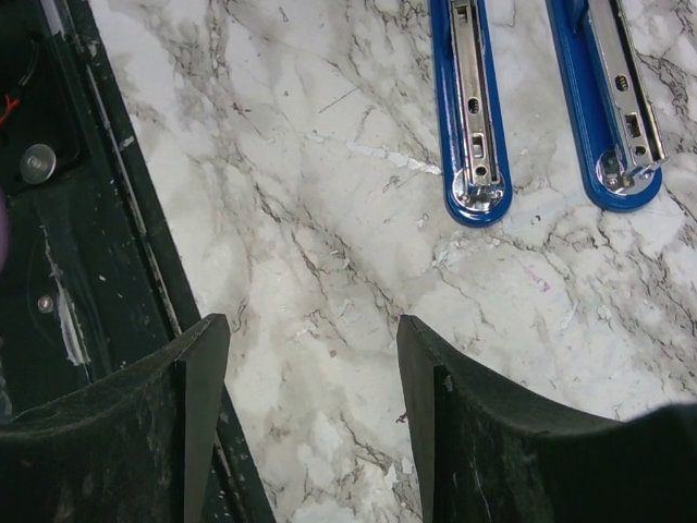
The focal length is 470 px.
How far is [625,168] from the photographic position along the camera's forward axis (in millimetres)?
240

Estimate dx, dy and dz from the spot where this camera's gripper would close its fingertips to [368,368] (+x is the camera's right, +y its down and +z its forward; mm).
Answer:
(22, 42, 124)

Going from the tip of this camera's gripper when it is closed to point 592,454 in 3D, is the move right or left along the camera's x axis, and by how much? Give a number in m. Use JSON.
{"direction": "right", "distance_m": 0.034}

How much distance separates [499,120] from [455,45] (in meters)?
0.049

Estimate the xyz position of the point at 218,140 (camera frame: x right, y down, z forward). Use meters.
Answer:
(-0.087, -0.081, 0.313)

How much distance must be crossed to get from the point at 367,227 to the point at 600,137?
5.34 inches

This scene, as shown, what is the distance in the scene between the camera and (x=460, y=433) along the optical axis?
0.079 metres

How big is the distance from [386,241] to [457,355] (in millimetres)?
177

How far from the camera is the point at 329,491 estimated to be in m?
0.267

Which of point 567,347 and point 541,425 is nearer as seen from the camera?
point 541,425

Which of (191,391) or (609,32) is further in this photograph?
(609,32)

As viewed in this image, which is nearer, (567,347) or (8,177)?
(567,347)

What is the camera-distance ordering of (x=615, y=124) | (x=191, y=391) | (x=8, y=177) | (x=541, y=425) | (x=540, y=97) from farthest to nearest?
(x=8, y=177), (x=540, y=97), (x=615, y=124), (x=191, y=391), (x=541, y=425)

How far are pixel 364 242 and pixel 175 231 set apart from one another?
0.126 m

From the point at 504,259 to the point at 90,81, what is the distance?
31.7cm

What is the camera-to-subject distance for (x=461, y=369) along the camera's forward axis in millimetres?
98

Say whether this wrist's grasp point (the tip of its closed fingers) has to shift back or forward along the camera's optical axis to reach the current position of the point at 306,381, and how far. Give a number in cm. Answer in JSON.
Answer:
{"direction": "forward", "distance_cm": 13.0}

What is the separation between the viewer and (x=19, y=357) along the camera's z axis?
313mm

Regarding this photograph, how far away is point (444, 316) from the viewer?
0.270 metres

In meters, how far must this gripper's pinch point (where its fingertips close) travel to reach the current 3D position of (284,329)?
0.141

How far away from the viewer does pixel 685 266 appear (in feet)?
0.824

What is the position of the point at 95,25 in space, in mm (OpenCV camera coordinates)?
(-191, -178, 347)

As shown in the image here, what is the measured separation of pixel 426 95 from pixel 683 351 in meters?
0.198

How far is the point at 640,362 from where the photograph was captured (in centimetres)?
24.9

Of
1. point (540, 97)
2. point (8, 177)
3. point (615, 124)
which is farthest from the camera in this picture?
point (8, 177)

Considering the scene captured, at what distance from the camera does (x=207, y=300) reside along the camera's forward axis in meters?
0.298

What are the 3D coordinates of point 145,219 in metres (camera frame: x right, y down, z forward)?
(-0.138, -0.029, 0.316)
